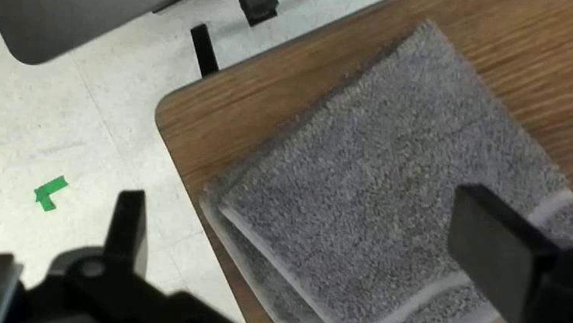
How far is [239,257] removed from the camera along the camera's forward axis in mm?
377

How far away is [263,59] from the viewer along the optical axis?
0.367m

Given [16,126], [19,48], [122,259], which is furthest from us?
[16,126]

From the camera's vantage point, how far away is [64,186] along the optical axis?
3.708 ft

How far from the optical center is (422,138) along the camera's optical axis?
35.5 cm

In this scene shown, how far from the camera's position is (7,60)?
1066 mm

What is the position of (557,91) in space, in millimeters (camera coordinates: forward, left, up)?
(375, -165, 44)

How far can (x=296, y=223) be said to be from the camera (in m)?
0.365

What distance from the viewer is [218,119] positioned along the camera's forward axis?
375mm

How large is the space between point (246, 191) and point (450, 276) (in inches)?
5.58

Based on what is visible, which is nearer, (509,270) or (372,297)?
(509,270)

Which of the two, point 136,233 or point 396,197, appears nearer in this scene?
point 136,233

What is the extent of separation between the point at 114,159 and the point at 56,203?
161 millimetres

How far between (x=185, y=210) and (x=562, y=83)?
88.3 cm

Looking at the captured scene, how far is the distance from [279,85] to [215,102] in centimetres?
4.4

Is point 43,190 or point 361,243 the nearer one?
point 361,243

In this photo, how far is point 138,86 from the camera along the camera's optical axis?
3.565 ft

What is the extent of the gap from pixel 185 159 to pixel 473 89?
185mm

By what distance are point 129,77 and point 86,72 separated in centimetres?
8.6

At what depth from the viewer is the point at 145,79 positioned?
108.3 centimetres

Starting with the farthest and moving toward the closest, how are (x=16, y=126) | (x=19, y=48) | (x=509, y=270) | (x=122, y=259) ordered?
1. (x=16, y=126)
2. (x=19, y=48)
3. (x=509, y=270)
4. (x=122, y=259)

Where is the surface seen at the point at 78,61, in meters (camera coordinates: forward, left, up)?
(1.068, 0.409, 0.198)

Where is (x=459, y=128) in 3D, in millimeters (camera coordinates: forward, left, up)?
(352, -101, 20)
